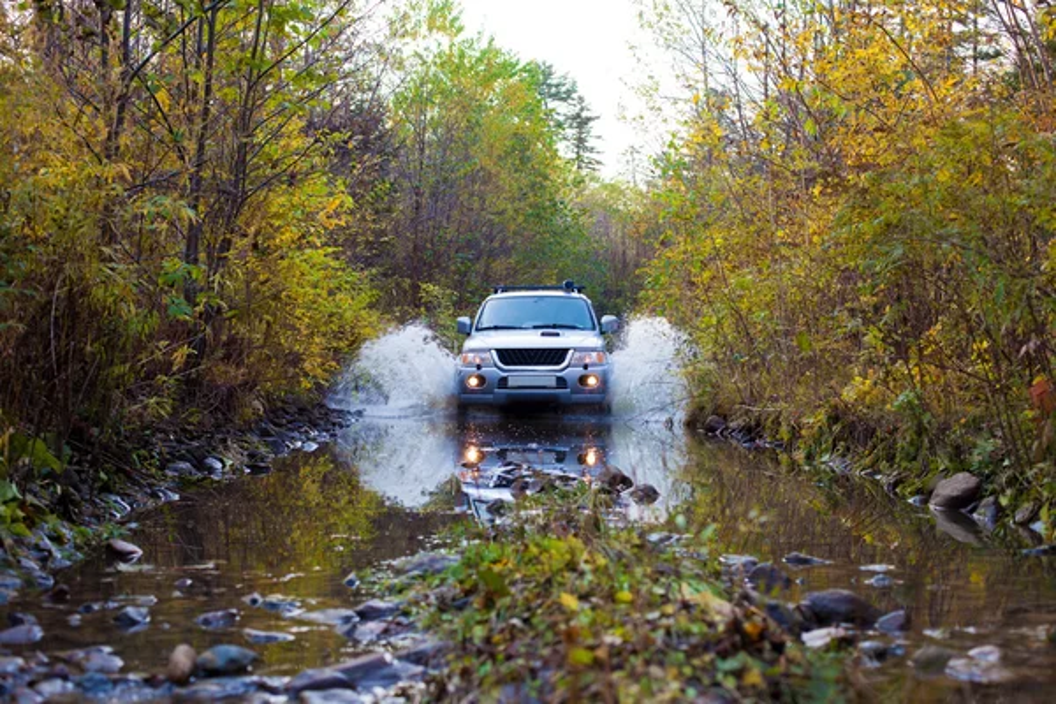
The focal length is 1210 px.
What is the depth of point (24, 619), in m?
4.555
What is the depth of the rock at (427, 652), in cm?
415.6
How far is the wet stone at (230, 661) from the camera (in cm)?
401.6
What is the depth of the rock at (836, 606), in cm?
472.7
